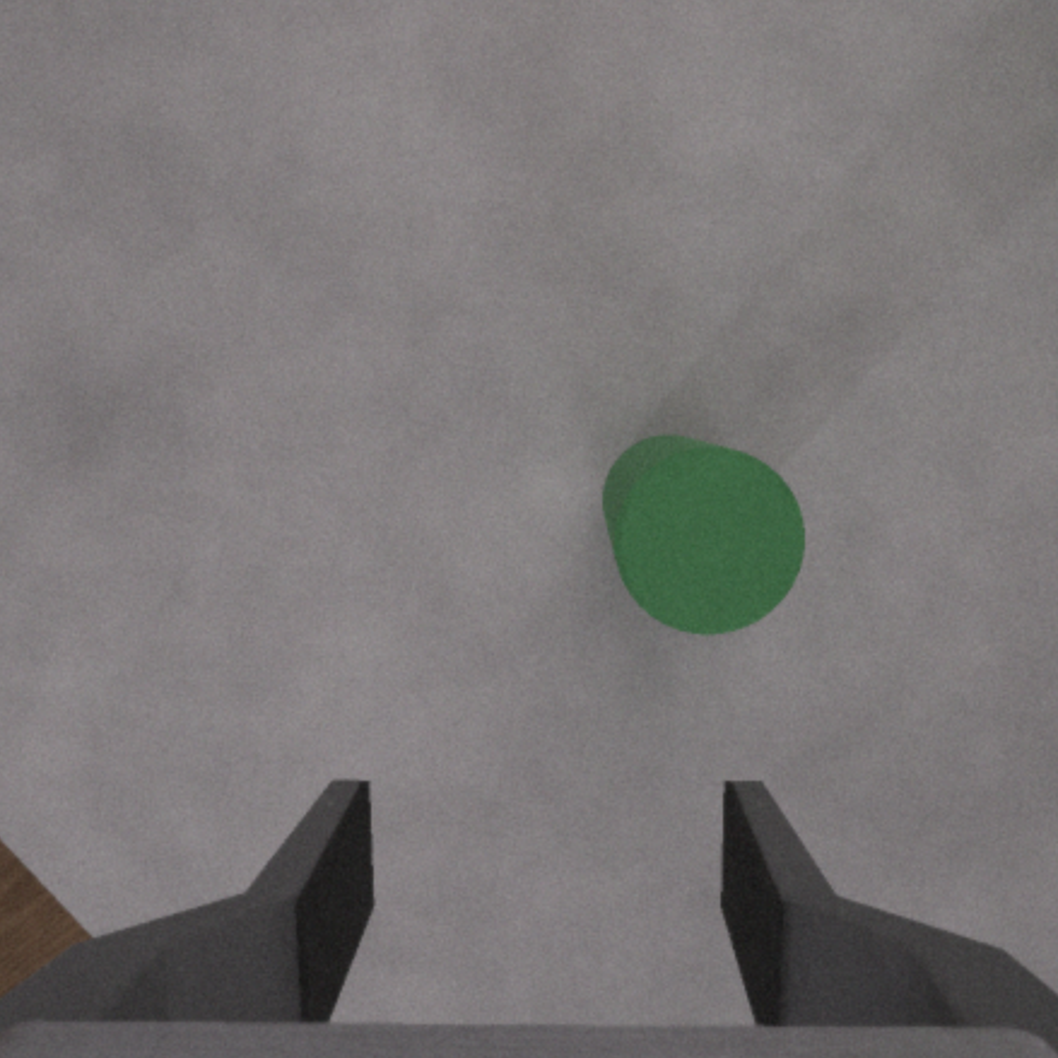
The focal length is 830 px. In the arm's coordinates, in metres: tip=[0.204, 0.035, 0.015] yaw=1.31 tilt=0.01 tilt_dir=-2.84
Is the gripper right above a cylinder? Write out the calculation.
Cylinder: at (702, 533)
Where the gripper would land: (560, 633)
Offset right in the picture: about 0.028 m
Offset up in the picture: about 0.039 m
Picture right, in the arm's axes = (cos(yaw), sin(yaw)) = (cos(1.31), sin(1.31)) = (0.258, 0.966)
Picture up, in the arm's axes = (-sin(yaw), cos(yaw)) = (-0.966, 0.258)
Move = offset right * picture right + offset up * picture up = 0.028 * (0.258, 0.966) + 0.039 * (-0.966, 0.258) = (-0.030, 0.037) m
Target = tip + move = (0.204, 0.035) + (-0.030, 0.037) = (0.174, 0.072) m
Length of the move = sqrt((-0.030)^2 + 0.037^2) = 0.048 m
Lined up (within 0.02 m)? 0.048 >= 0.02, so no
